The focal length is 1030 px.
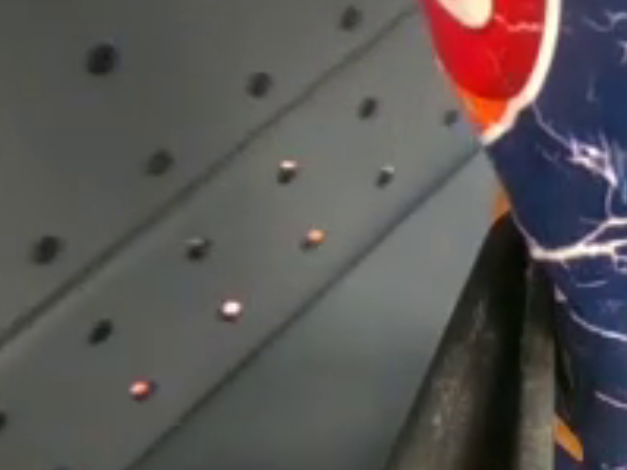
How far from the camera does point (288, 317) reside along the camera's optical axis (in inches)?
9.86

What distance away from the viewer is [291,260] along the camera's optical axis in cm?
24.2

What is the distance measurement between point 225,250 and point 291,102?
0.111 ft

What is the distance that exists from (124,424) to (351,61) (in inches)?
3.52

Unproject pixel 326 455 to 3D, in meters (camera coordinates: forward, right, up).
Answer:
(0.227, 0.003, -0.048)

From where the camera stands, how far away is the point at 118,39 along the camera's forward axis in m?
0.185

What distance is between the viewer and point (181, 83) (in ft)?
0.649

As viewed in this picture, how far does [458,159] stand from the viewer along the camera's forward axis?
27.3 cm

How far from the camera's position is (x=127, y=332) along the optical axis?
0.711 feet

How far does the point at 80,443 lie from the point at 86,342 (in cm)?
2.4

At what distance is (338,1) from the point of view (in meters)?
0.216

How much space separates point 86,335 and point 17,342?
14mm

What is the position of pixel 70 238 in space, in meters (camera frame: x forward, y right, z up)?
(0.197, -0.040, -0.001)

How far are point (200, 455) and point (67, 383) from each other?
1.41 inches

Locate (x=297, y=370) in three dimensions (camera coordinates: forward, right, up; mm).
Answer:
(242, -3, -31)

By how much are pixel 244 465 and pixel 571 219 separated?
0.545ft

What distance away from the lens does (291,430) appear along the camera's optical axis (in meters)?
0.233

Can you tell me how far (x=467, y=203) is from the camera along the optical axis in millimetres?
265
